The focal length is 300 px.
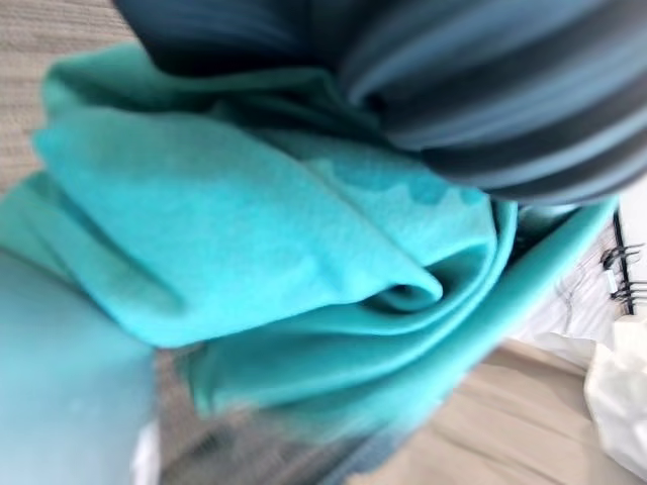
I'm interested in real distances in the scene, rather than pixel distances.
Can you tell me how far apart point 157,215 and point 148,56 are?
4.0cm

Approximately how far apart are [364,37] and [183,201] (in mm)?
52

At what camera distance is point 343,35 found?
5.9 centimetres

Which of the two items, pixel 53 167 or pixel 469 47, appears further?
pixel 53 167

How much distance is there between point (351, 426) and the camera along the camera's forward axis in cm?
9.5

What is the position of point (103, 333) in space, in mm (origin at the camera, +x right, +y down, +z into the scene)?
(-64, 23, 87)

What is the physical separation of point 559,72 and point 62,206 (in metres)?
0.12

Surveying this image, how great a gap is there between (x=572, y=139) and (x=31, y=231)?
5.19 inches

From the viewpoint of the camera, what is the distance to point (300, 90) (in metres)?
0.08

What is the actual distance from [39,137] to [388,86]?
0.276 feet

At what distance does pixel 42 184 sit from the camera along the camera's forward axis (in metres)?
0.08

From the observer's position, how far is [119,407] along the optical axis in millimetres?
93

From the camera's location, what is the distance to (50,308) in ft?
0.26

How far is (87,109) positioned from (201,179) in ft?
0.12

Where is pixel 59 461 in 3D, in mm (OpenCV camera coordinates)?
(-69, 53, 76)

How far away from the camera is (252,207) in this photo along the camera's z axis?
0.07 m

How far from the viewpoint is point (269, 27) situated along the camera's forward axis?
2.50 inches

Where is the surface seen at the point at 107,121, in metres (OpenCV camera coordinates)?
(-0.055, -0.032, 0.075)

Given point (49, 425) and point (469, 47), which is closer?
point (469, 47)

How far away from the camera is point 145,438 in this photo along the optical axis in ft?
0.34
